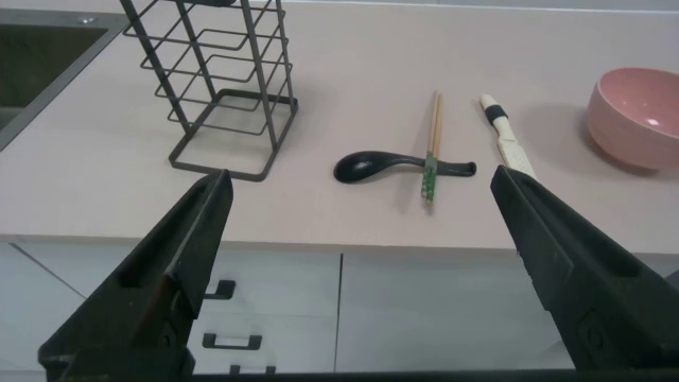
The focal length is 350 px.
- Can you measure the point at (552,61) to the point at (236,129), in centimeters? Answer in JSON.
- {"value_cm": 58.6}
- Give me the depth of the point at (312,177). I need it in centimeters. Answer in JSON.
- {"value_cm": 39.8}
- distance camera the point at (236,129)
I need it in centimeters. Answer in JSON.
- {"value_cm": 43.9}
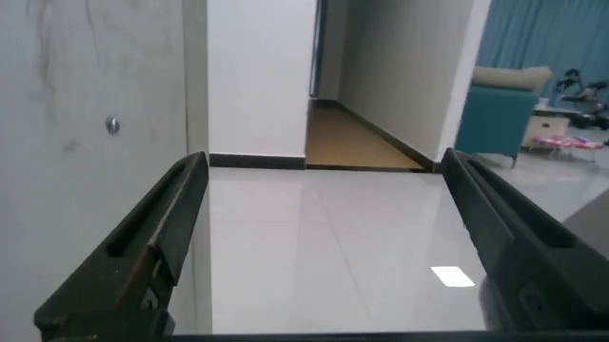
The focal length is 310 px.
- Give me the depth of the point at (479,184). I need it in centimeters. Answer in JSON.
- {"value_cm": 9.5}
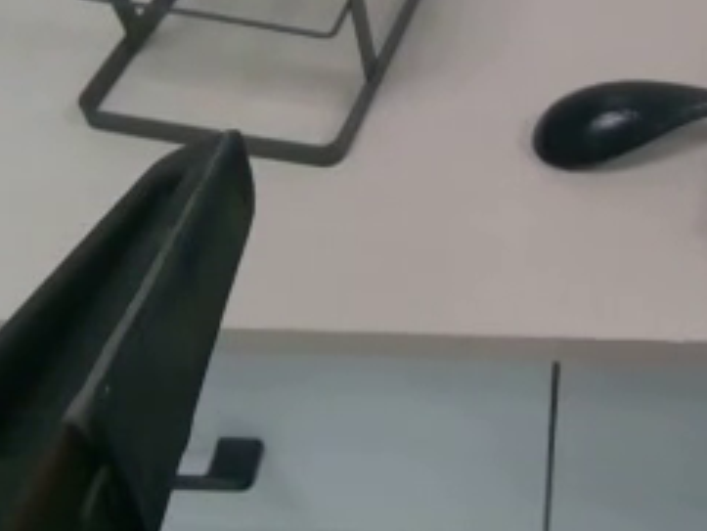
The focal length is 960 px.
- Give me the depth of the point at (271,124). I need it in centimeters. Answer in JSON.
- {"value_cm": 41.7}
